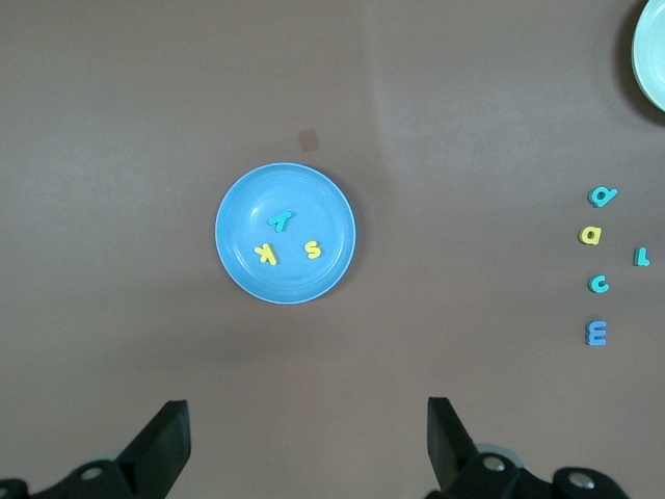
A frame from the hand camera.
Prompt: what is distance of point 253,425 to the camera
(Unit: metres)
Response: roughly 0.63 m

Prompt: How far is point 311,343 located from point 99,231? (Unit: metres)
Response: roughly 0.36 m

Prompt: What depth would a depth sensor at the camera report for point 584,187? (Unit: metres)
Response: roughly 0.56 m

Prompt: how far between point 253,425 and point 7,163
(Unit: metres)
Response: roughly 0.54 m

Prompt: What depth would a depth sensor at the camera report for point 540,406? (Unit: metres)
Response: roughly 0.61 m

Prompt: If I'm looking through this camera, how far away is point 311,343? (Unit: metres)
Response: roughly 0.61 m

